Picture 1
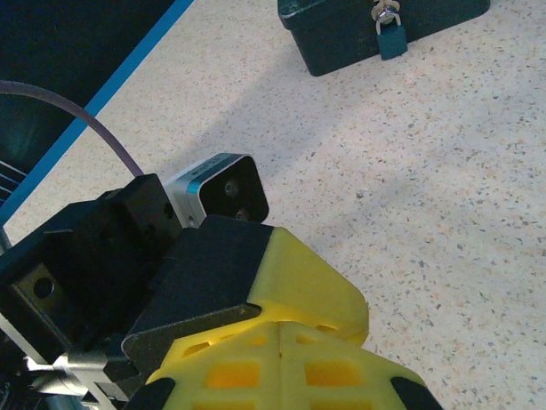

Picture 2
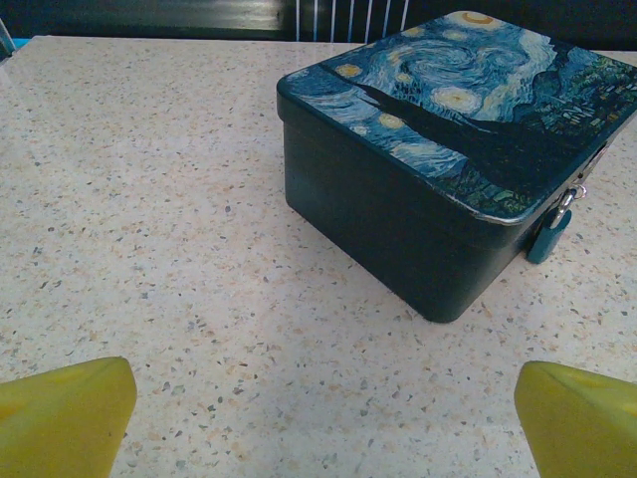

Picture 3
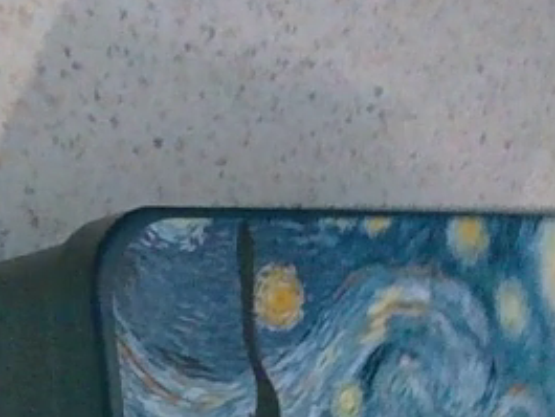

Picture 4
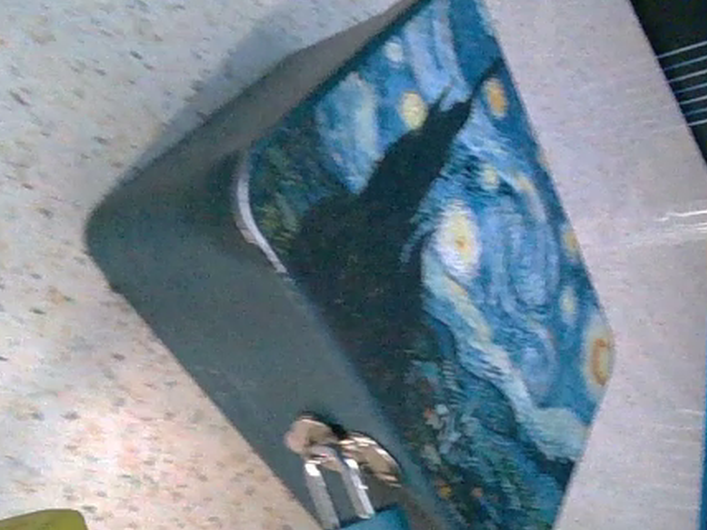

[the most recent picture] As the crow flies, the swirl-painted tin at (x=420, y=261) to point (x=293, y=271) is 5 centimetres.
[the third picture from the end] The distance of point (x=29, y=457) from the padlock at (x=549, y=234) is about 22 centimetres.
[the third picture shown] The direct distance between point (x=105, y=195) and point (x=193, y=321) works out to 9 centimetres.
